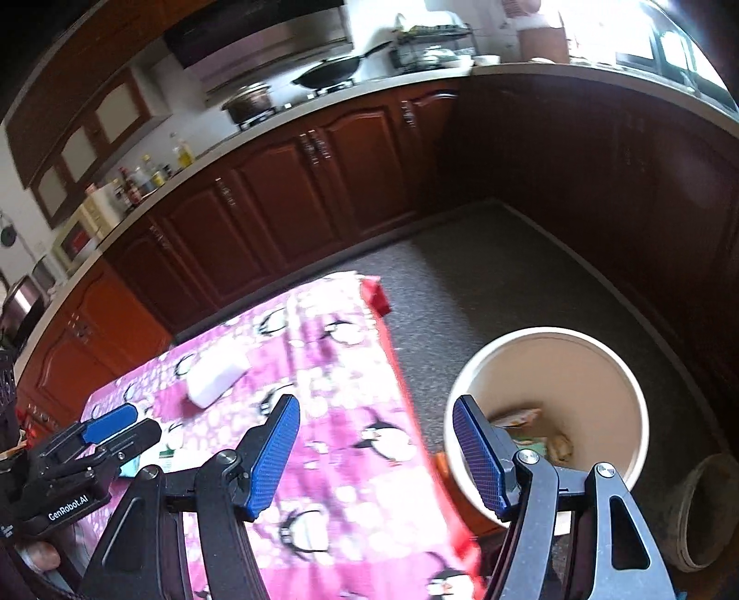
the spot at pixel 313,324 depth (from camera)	36 centimetres
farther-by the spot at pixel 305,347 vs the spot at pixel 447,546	19 centimetres
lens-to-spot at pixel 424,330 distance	101 centimetres
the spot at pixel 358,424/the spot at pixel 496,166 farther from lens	the spot at pixel 496,166
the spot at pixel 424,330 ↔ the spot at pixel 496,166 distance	94 centimetres
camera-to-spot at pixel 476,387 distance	37 centimetres
